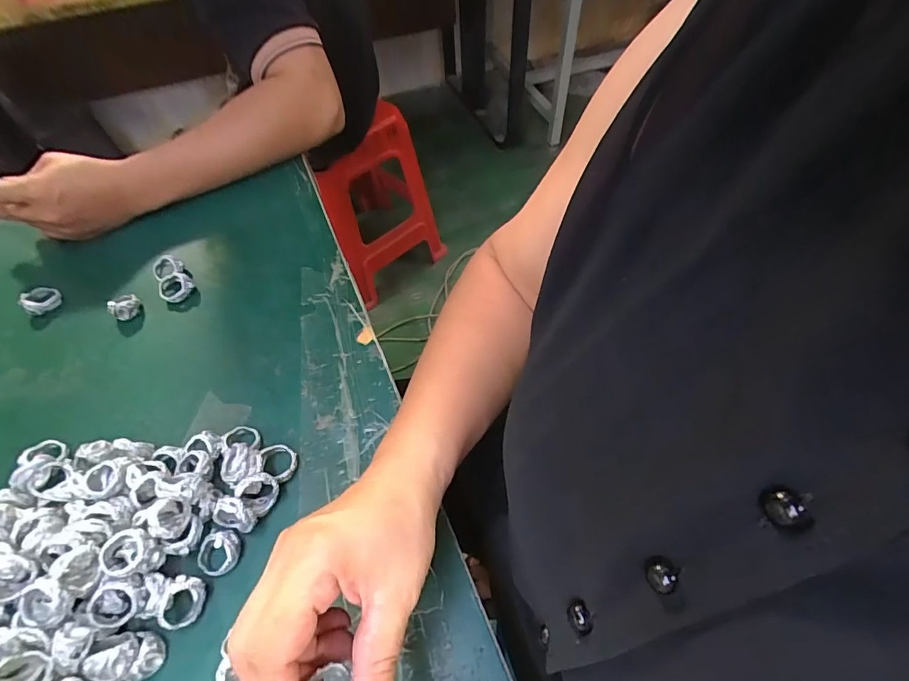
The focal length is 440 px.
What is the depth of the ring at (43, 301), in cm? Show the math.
Opposite edges: (18, 301), (62, 301)
Physical span ≈ 4.2 cm
Span in pixels = 62 - 18 = 44 px
Distance = focal length × physical span / span in pixels = 440 × 4.2 / 44 = 42.0 cm
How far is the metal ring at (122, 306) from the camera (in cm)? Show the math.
Opposite edges: (107, 307), (141, 307)
Physical span ≈ 3.2 cm
Span in pixels = 141 - 107 = 34 px
Distance = focal length × physical span / span in pixels = 440 × 3.2 / 34 = 41.4 cm
